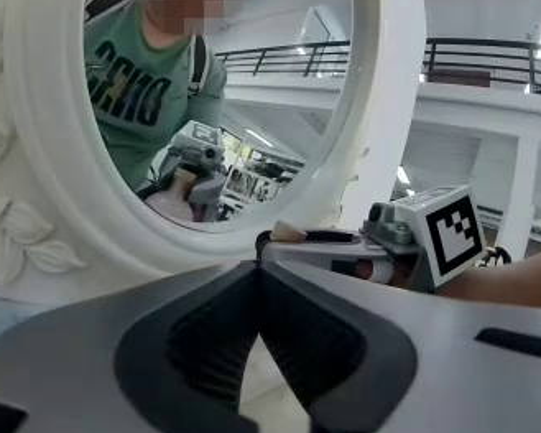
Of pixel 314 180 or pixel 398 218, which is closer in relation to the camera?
pixel 398 218

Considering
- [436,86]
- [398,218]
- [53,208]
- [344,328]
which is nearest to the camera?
[344,328]

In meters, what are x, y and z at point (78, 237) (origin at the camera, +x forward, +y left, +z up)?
(0.158, 0.136, -0.023)

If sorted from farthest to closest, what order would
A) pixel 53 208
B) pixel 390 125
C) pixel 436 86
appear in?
pixel 436 86 > pixel 390 125 > pixel 53 208

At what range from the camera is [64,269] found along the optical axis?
6.50 inches

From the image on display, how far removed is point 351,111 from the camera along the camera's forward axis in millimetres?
419

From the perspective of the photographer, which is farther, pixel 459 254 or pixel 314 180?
pixel 314 180

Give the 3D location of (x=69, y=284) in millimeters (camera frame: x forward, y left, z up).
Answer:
(174, 157, -64)

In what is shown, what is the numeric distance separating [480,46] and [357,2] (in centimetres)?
398.7

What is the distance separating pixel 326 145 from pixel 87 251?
1.253 feet

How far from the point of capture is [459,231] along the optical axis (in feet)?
0.602

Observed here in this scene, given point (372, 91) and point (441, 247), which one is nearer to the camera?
point (441, 247)

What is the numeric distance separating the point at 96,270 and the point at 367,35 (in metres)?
0.554

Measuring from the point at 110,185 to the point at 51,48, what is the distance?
9.8cm

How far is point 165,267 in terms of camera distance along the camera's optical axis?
0.219m

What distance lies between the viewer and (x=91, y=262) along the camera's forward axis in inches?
6.89

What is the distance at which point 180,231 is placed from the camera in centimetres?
23.0

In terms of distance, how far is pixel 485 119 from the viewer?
6.911 ft

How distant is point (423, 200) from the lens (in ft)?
0.686

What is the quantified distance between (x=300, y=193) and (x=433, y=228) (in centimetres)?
23.7

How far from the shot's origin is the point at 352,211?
0.554m

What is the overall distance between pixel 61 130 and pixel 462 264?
0.306 meters

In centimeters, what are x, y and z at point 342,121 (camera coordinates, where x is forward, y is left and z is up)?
(42.3, -13.6, 17.0)
